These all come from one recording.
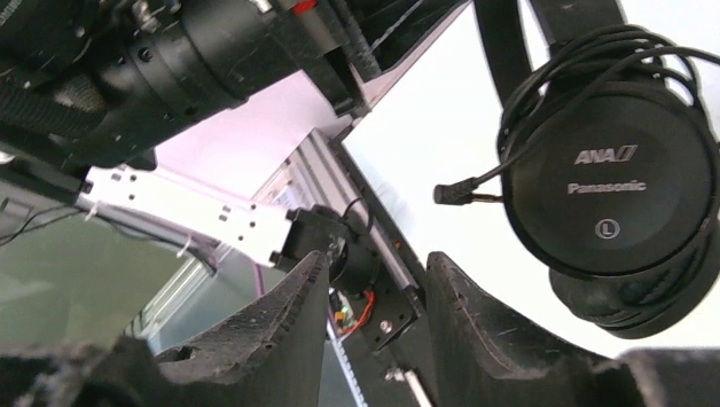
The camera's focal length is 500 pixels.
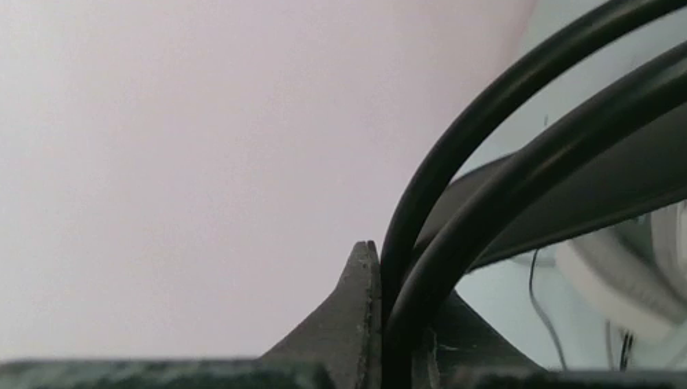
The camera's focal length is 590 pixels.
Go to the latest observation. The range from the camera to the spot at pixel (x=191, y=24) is 57 cm.
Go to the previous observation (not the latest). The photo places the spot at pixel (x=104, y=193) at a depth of 46 cm.
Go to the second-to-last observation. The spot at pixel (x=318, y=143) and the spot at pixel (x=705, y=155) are 70 cm apart.
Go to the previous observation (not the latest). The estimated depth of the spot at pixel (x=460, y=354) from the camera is 9 cm.
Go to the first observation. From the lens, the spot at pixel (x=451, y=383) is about 10 cm away.
